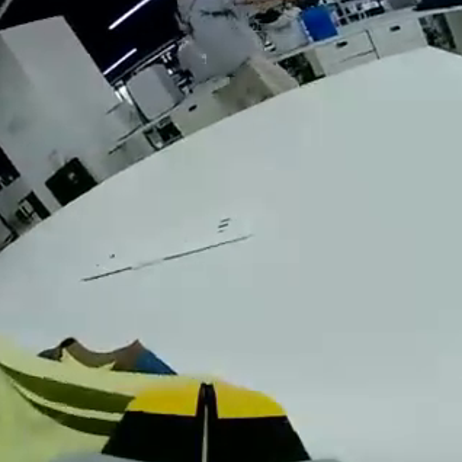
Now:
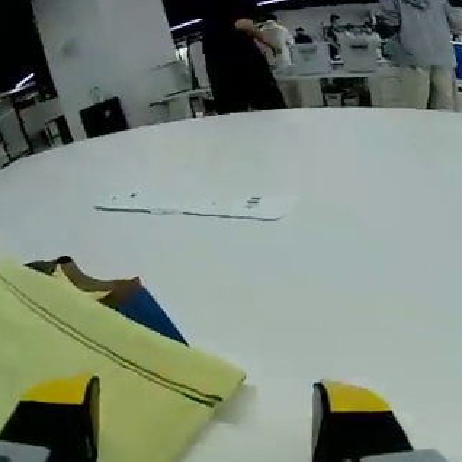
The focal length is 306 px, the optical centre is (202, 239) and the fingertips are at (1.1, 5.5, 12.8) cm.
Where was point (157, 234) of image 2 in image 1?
[144, 289]
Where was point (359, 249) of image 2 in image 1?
[333, 240]
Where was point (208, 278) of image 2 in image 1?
[198, 321]
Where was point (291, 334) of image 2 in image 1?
[284, 353]
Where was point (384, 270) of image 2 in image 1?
[362, 255]
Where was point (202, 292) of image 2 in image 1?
[196, 337]
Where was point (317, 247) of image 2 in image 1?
[292, 253]
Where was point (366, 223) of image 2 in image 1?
[333, 209]
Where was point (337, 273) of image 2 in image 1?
[318, 274]
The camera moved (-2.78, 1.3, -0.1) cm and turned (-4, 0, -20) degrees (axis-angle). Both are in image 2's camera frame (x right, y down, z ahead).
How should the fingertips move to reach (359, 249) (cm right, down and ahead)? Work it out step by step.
Match in image 1: (333, 240)
Lens distortion: too large to triangulate
Estimated depth: about 23.5 cm
Right of the camera: about 13.3 cm
Down from the camera: about 0.9 cm
From the fingertips = (right, down, depth) - fingertips = (13.3, 0.9, 23.5) - (1.1, 5.5, 12.8) = (12.2, -4.6, 10.7) cm
Would closing now pinch that exact spot? no
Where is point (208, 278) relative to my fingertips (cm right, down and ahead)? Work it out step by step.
Match in image 1: (198, 321)
Lens distortion: small
Without the rotation = (198, 321) rotated by (4, 0, 20) degrees = (174, 293)
Disparity in x = 174 - 208 = -34 px
Pixels from centre = 174 - 202 = -28 px
Depth = (focal length * move right - pixels from centre * move ahead) / disparity = (306 * (-2.78) - (-28) * (-0.1)) / (-34) = (-850.68 - 2.8) / (-34) = -853.48 / (-34) = 25.1 cm
Right of the camera = (x - centre x) * depth / focal length = (208 - 202) * 25.1 / 306 = 0.5 cm
Down from the camera = (y - centre y) * depth / focal length = (278 - 239) * 25.1 / 306 = 3.2 cm
From the fingertips = (right, down, depth) - fingertips = (0.5, 3.2, 25.1) - (1.1, 5.5, 12.8) = (-0.6, -2.3, 12.3) cm
Would closing now pinch that exact spot? no
